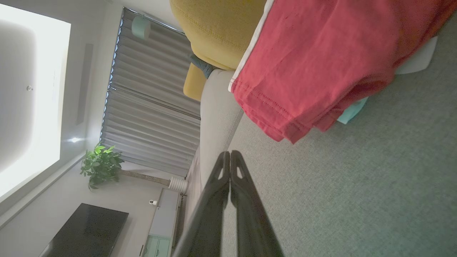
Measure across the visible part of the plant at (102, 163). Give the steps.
Physical size ≈ 74.3 cm
Edges: (96, 188), (106, 148)
Size in the image = √((106 − 96)² + (188 − 148)²) = 41 px
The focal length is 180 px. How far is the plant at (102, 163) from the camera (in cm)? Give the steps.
Depth = focal length × physical size ÷ size in the image = 180 × 74.3 ÷ 41 = 326.2 cm
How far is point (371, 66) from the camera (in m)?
0.11
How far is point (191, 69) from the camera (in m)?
2.68
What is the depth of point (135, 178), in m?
3.62
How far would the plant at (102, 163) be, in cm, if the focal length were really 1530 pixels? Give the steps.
Depth = focal length × physical size ÷ size in the image = 1530 × 74.3 ÷ 41 = 2772.7 cm
